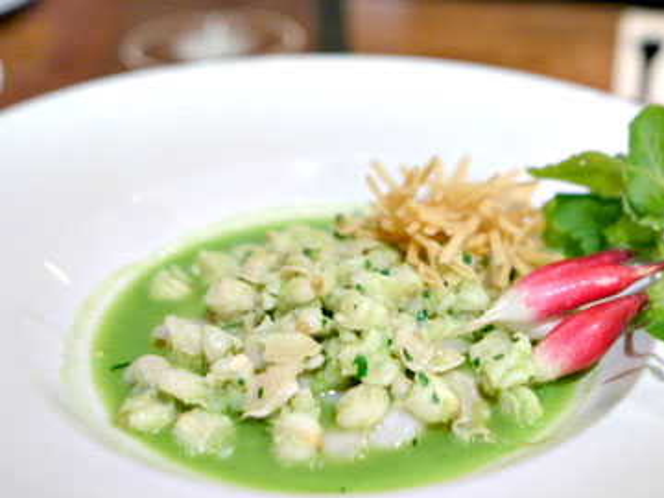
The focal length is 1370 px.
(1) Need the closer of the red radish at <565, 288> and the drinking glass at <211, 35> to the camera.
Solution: The red radish
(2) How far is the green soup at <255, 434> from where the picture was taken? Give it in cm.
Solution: 37.0 centimeters
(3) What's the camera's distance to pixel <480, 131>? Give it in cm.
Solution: 47.7 centimeters
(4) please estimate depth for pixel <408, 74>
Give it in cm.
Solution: 49.8 centimeters
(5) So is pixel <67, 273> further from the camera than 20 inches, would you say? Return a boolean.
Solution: False
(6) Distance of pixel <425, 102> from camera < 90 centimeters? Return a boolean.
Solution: True
